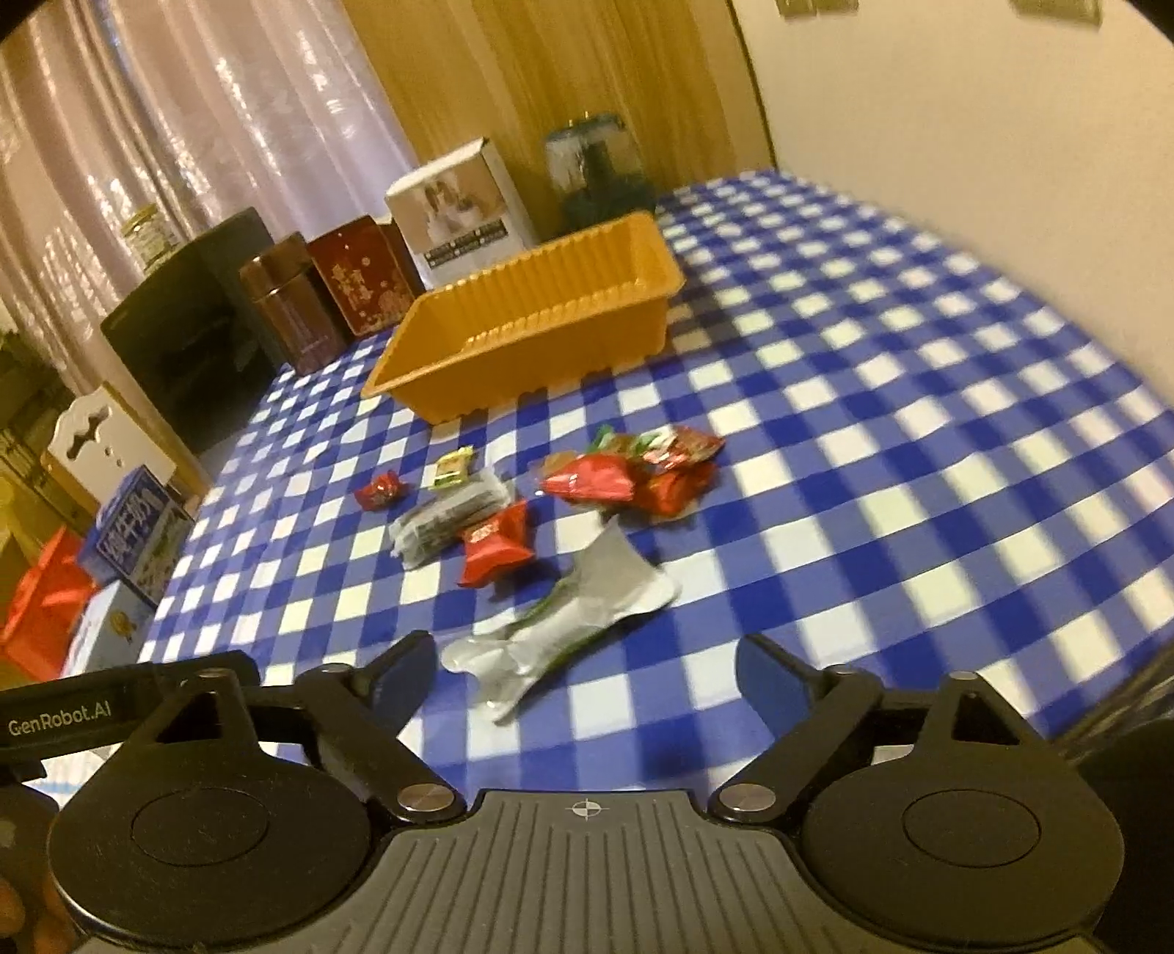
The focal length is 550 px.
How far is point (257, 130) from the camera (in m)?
1.127
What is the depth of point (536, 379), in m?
0.443
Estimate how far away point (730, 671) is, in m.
0.229
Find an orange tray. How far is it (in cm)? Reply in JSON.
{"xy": [560, 289], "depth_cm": 55.0}
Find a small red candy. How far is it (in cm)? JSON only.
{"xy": [495, 548], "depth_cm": 29.8}
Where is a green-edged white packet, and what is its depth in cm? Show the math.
Position in the image: (613, 584)
Endpoints: (479, 685), (643, 559)
Apparent size = √((643 - 479)² + (685 - 559)²) = 207 px
Actual size ≈ 10.4 cm
Depth = focal length · actual size / apparent size = 550 · 10.4 / 207 = 27.6 cm
